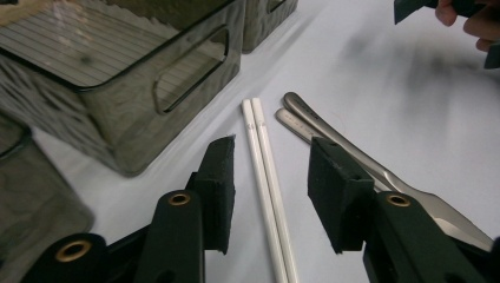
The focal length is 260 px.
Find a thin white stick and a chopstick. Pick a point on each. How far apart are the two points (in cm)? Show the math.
Thin white stick: at (265, 204), depth ≈ 16.9 cm
Chopstick: at (265, 175), depth ≈ 18.6 cm
Gap across the image ≈ 1.7 cm
Depth gap = 18.6 − 16.9 = 1.7 cm
Total distance = √(gap across the image² + depth gap²) = √(1.7² + 1.7²) = 2.4 cm
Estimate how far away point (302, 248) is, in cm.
15.4
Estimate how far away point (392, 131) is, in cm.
22.4
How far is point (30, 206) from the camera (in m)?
0.107
